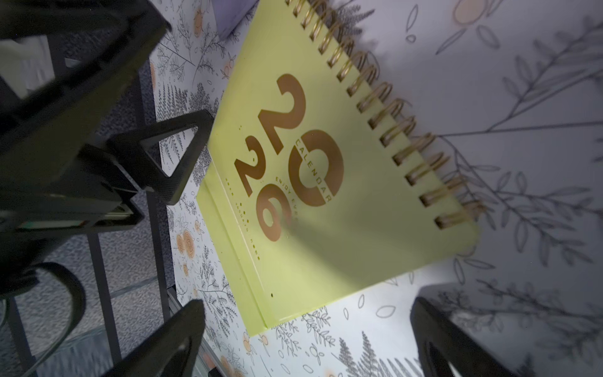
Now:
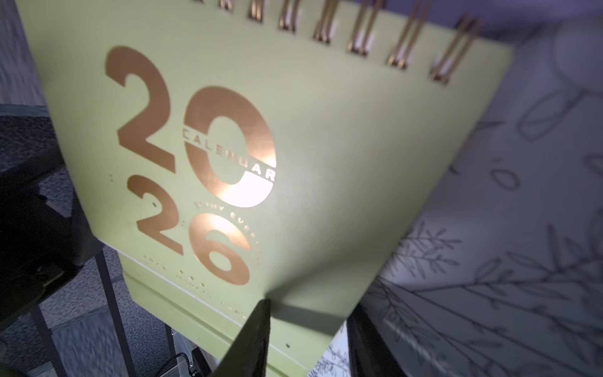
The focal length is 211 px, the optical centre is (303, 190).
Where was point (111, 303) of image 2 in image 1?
[108, 327]
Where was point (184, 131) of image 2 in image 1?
moved
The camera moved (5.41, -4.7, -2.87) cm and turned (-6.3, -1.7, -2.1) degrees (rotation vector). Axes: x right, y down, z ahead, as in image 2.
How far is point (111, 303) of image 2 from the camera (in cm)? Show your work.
In image 1: (108, 327)
Lens distortion: small, but non-square pixels can throw off triangulation
Depth by eye ≈ 44.6 cm
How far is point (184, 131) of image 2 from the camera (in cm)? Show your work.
In image 1: it moved, so can't triangulate
Depth by eye ≈ 7.2 cm
